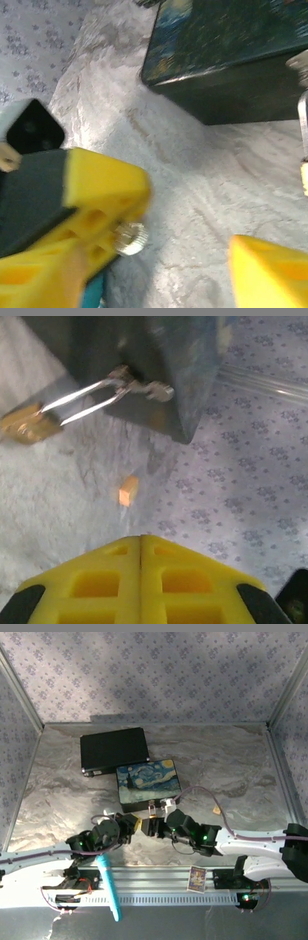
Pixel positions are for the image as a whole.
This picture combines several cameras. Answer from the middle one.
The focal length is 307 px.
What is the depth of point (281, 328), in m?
0.692
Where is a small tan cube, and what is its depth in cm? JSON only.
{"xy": [129, 490], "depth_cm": 40.8}
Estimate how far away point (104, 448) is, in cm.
32.3
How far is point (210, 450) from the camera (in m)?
0.790
